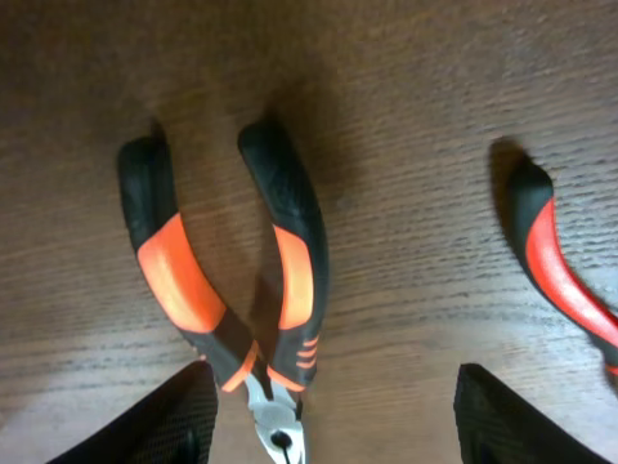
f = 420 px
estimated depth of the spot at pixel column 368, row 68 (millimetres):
111
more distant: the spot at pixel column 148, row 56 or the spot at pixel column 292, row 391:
spot at pixel column 292, row 391
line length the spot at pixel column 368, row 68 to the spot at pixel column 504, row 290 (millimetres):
84
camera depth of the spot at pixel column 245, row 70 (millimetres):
115
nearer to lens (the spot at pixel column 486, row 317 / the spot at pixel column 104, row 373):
spot at pixel column 486, row 317
